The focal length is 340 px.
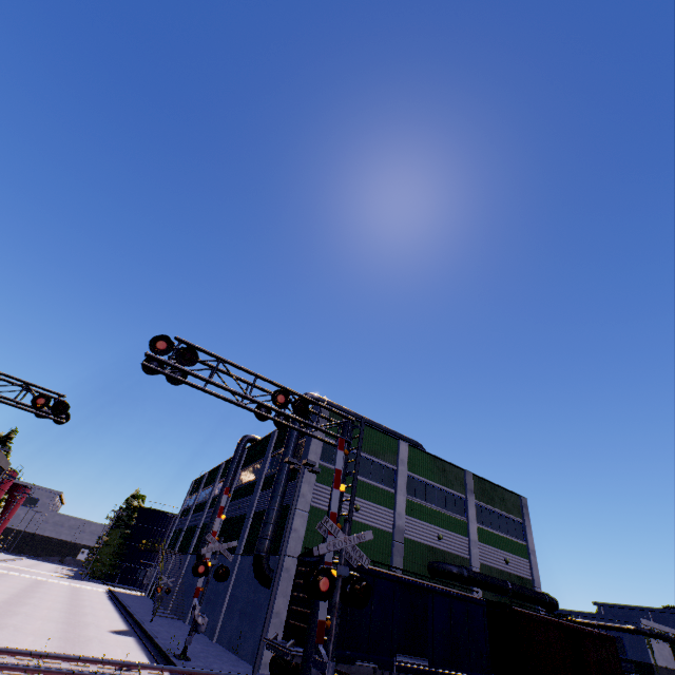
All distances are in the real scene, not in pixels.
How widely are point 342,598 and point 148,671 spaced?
33.1ft

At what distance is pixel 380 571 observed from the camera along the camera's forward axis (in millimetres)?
17047

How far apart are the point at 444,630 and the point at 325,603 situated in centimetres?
1320

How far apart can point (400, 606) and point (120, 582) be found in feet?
206

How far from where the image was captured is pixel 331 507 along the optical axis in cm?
1031

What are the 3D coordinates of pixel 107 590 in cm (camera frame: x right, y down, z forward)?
(-3068, 3363, 4494)

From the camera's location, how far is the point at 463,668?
17188mm

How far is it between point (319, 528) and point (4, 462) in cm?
5571

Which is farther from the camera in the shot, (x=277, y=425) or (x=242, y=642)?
(x=242, y=642)

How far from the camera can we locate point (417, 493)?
89.7 feet

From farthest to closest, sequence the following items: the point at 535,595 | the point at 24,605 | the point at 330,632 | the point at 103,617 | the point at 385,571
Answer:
the point at 535,595, the point at 103,617, the point at 24,605, the point at 385,571, the point at 330,632

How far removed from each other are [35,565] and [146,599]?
133ft

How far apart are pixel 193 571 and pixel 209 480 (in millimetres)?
30391

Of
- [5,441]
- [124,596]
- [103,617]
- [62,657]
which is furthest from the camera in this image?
[5,441]

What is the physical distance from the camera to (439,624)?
57.6ft

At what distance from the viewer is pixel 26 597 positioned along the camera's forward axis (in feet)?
84.0

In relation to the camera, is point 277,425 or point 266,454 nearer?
point 277,425

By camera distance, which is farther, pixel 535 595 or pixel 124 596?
pixel 124 596

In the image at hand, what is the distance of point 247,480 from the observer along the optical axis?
3266cm

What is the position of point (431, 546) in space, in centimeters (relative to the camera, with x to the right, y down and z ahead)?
(716, 1589, 2561)

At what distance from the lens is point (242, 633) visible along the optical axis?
19969 millimetres

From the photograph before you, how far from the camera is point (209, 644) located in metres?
20.9

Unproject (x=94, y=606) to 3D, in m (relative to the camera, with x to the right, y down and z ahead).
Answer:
(-20.38, 22.59, 28.30)
